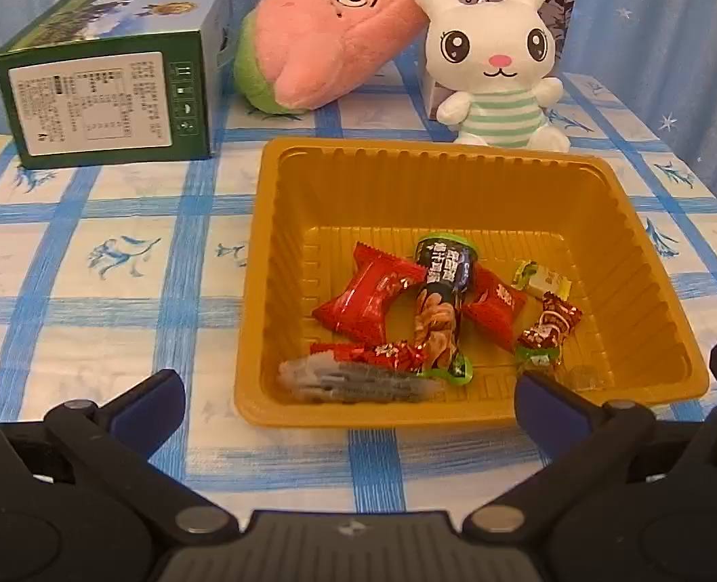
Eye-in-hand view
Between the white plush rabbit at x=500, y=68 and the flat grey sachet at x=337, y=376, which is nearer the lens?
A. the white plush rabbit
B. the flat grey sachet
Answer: B. the flat grey sachet
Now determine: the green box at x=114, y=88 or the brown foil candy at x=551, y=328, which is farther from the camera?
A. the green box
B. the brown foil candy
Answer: A. the green box
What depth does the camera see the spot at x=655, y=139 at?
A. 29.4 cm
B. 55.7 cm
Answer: B. 55.7 cm
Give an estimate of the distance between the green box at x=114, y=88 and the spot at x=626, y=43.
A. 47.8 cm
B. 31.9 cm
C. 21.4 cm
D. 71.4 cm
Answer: D. 71.4 cm
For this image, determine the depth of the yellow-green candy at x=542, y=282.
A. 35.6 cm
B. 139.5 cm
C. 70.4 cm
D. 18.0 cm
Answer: A. 35.6 cm
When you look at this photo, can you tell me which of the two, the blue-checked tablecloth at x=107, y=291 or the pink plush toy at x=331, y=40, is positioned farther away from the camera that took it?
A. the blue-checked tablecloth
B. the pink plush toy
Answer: B. the pink plush toy
